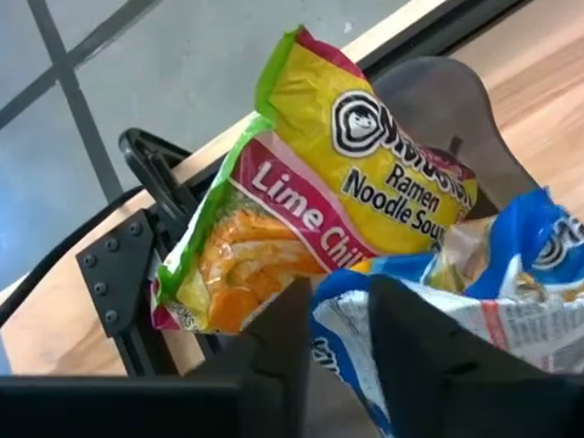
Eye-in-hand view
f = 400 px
Need to know if point x=336, y=332 is further from the camera than point x=184, y=45.
[A] No
[B] Yes
A
Please report the distance between the lens and point x=50, y=274.
[A] 17.1 cm
[B] 9.9 cm
[C] 5.7 cm
[D] 29.6 cm
D
How far from point x=320, y=217 is point x=211, y=195?
[A] 2.4 cm
[B] 3.6 cm
B
What's the straight distance from point x=226, y=96 over to point x=560, y=184?
[A] 74.4 cm
[B] 115.6 cm
B
